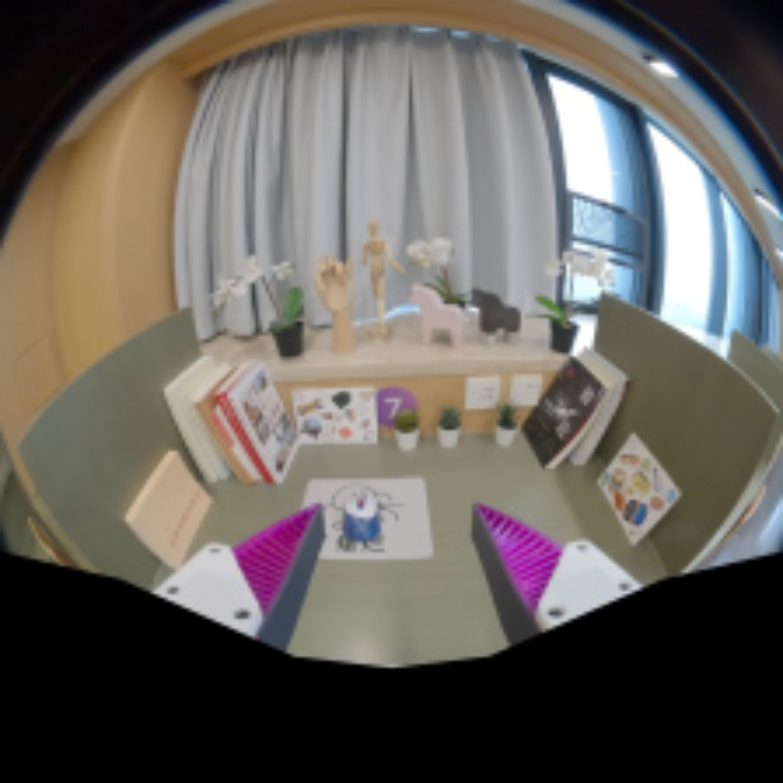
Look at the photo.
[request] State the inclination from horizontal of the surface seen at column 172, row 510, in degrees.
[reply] About 79 degrees
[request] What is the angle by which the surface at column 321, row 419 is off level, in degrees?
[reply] About 81 degrees
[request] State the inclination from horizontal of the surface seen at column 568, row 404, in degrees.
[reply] About 65 degrees
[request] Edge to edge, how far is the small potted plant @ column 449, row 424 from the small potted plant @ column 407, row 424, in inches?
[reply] About 2.1 inches
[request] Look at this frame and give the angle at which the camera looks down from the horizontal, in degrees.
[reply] About 29 degrees
